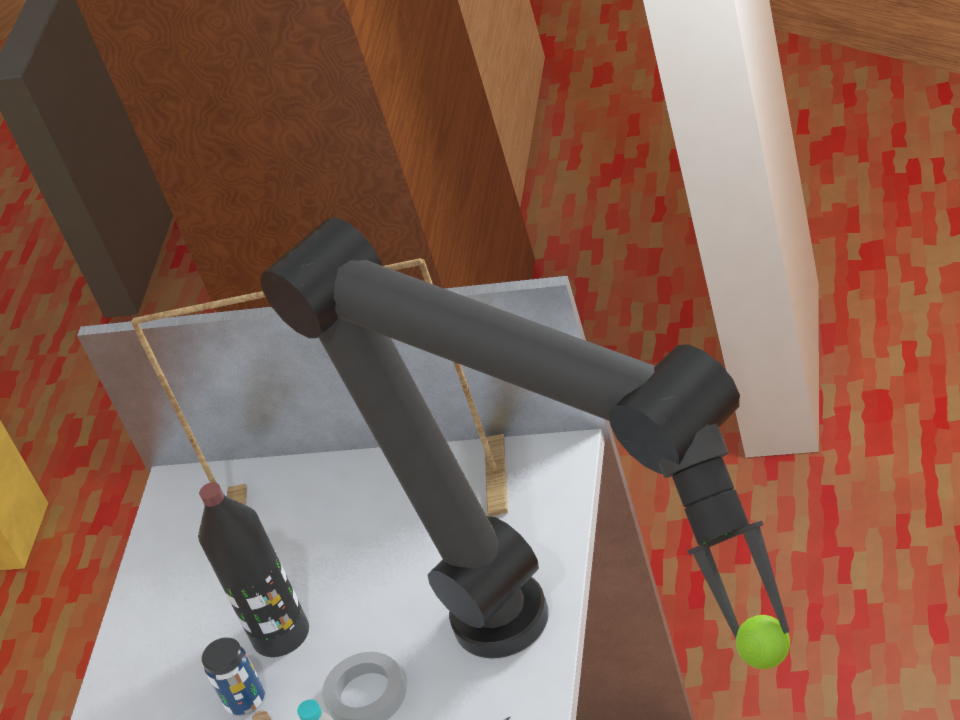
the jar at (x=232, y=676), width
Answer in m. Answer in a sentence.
My estimate is 0.06 m.

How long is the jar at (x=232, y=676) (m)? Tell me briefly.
Roughly 0.12 m.

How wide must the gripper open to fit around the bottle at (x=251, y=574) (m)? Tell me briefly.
Best guess: 0.09 m.

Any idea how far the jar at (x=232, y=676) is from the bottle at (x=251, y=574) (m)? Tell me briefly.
Around 0.14 m.

